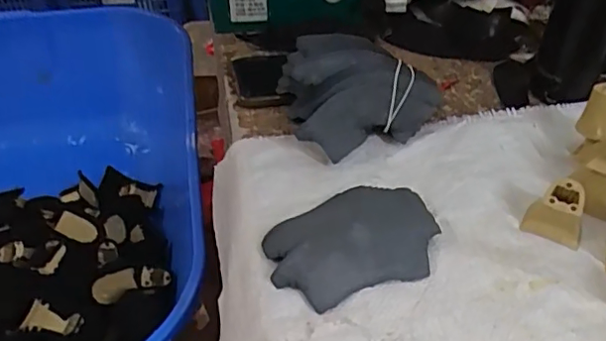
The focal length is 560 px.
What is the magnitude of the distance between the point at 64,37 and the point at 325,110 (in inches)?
22.04

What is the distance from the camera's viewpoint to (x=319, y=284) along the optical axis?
0.37m

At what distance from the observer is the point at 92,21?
84.0 cm

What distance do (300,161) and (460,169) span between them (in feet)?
0.45

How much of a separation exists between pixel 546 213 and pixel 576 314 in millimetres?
81

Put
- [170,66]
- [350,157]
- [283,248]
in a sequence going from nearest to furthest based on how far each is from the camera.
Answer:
[283,248], [350,157], [170,66]

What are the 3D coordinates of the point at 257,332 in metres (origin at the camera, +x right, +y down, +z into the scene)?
(-0.029, 0.104, 0.361)

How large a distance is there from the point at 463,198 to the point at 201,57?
35.14 inches

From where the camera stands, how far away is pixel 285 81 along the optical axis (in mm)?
525

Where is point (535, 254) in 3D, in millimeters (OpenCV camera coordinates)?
(174, 63, 402)

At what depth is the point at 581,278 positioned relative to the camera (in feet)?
1.26

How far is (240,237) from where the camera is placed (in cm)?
42.0

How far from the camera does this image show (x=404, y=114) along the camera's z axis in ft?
1.60

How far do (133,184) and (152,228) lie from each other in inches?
3.23

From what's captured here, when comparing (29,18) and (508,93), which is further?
(29,18)

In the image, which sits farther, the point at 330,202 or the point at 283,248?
the point at 330,202

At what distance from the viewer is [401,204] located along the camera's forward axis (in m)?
0.42

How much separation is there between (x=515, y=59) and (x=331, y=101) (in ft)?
0.91

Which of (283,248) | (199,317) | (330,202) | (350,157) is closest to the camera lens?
(283,248)

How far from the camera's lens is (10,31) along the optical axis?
853 millimetres

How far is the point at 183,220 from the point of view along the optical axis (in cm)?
79.1

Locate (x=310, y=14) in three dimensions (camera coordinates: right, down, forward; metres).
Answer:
(0.010, -0.193, 0.687)
